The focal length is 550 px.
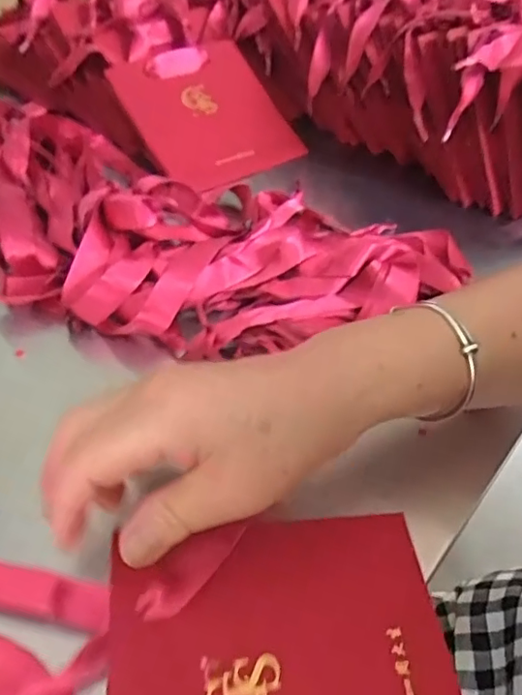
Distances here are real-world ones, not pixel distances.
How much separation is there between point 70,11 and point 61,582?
0.517 meters

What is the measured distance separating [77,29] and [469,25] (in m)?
0.344

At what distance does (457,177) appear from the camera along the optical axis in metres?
0.478

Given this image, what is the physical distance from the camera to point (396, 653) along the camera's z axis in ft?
0.741

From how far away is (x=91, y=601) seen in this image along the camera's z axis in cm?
23.3

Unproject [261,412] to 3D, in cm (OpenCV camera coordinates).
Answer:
(0.0, 2.6, 21.1)

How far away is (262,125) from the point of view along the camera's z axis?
53.3cm

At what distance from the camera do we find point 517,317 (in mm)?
252

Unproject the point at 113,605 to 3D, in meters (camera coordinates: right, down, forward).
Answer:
(-0.061, 0.107, 0.222)

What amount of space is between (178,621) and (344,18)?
51.9 cm

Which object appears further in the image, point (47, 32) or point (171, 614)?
point (47, 32)

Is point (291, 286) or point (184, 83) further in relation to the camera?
point (184, 83)

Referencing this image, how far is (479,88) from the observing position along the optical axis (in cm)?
44.7

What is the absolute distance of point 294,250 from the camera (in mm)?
374

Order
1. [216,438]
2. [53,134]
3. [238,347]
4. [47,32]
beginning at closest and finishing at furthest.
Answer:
[216,438] → [238,347] → [53,134] → [47,32]

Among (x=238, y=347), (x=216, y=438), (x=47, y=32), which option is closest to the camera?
(x=216, y=438)

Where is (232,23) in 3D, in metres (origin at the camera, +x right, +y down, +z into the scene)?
(-0.029, -0.326, 0.579)

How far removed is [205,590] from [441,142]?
15.98 inches

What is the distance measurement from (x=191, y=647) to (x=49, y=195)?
336 millimetres

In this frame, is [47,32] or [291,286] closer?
[291,286]

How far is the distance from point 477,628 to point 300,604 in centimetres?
23.5

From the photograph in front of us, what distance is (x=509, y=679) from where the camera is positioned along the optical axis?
35.1 centimetres

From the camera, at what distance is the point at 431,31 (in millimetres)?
473
